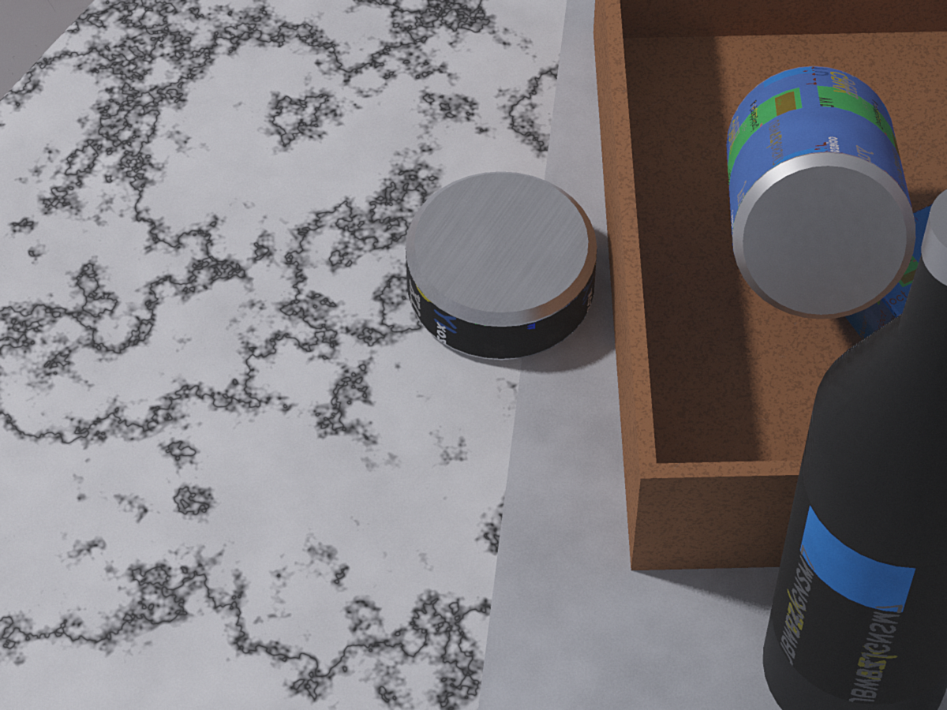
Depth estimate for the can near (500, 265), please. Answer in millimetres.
1077 mm
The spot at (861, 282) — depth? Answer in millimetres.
1001 mm
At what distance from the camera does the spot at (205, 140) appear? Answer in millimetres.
1162 mm
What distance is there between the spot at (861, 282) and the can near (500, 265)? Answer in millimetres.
166 mm
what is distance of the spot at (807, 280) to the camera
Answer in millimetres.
1002 mm
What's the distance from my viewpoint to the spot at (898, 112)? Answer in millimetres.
1167 mm
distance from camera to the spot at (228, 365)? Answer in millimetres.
1091 mm
